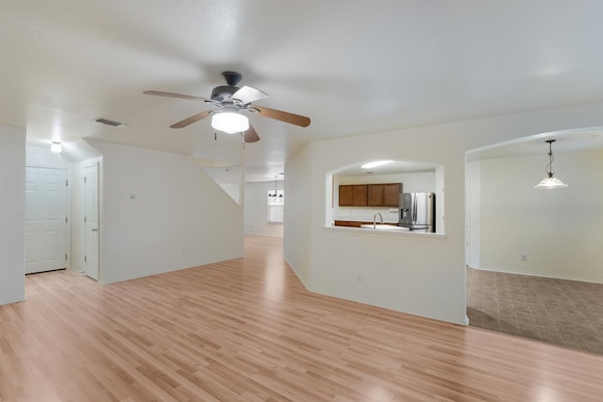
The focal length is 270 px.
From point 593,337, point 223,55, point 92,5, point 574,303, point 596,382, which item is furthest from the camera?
point 574,303

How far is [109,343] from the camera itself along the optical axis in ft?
8.68

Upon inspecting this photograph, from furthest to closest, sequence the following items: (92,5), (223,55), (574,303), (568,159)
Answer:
(568,159)
(574,303)
(223,55)
(92,5)

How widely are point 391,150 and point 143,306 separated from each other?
407 cm

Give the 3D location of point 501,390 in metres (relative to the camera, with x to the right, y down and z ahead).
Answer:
(1.54, 1.46, 2.13)

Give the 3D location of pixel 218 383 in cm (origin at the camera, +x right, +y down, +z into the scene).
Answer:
(-66, 145, 210)

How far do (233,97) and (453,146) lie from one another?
280cm

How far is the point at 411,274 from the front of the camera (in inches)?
145

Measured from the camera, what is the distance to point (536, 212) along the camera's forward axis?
5814 millimetres

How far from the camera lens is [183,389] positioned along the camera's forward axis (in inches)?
79.6

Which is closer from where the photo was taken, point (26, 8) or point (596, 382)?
point (26, 8)

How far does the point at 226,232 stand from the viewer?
22.4 feet

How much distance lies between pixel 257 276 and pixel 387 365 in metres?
3.35

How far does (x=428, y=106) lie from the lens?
9.38ft

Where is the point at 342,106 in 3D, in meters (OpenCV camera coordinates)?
(0.42, -1.00, 2.86)

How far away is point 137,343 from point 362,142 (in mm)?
3733

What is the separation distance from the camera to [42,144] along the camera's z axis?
4873 millimetres

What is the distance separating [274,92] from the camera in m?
2.47

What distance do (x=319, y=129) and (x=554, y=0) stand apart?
101 inches

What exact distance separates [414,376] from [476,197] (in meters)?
5.44

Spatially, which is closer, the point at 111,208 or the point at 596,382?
the point at 596,382

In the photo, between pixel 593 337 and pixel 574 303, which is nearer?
pixel 593 337

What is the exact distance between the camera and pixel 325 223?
4.45 metres
